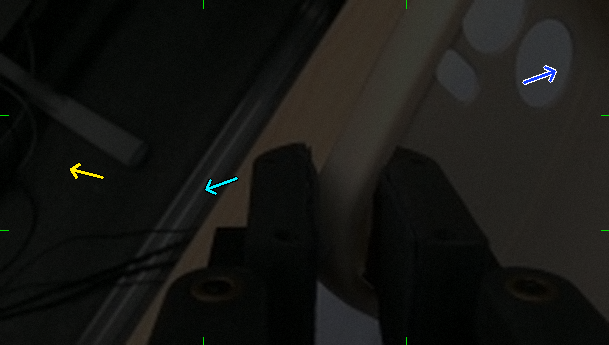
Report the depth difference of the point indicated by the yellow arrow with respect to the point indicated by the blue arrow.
1142mm
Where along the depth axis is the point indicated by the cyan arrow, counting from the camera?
1301mm
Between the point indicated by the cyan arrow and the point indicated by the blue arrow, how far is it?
1005mm
